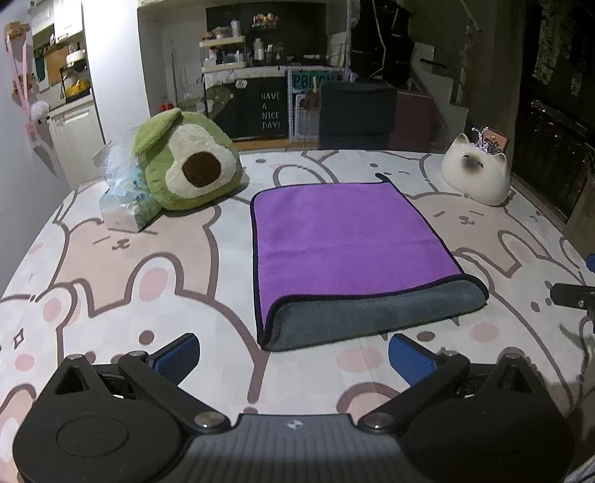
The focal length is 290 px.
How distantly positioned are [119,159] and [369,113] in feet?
3.79

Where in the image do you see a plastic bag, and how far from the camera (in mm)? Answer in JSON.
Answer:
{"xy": [126, 196], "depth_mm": 412}

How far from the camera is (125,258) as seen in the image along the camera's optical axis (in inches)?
15.55

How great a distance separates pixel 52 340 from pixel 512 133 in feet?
11.36

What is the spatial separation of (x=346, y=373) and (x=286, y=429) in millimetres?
237

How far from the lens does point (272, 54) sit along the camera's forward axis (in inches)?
70.15

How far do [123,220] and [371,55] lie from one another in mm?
2015

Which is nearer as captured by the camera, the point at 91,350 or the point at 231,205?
the point at 91,350

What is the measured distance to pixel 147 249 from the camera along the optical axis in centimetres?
41.0

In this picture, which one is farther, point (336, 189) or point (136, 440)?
point (336, 189)

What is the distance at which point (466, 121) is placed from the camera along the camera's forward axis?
7.757ft

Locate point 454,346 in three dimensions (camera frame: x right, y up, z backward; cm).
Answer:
(18.6, -11.9, -28.4)

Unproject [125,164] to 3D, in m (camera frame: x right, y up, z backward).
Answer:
(-0.297, 0.142, -0.423)

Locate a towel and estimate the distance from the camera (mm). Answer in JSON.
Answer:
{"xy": [345, 243], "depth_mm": 417}

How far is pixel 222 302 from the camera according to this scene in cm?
33.5

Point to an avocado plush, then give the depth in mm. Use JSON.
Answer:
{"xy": [187, 162], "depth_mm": 452}

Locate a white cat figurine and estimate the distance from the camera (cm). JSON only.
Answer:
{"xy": [477, 173], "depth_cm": 52.0}

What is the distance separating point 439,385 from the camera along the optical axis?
0.228ft

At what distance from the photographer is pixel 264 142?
2.17 m

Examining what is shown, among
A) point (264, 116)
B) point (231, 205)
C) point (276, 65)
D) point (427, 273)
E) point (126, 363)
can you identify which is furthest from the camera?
point (264, 116)

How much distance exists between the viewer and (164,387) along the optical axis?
0.224ft

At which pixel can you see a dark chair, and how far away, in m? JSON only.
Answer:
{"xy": [356, 116], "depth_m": 1.248}
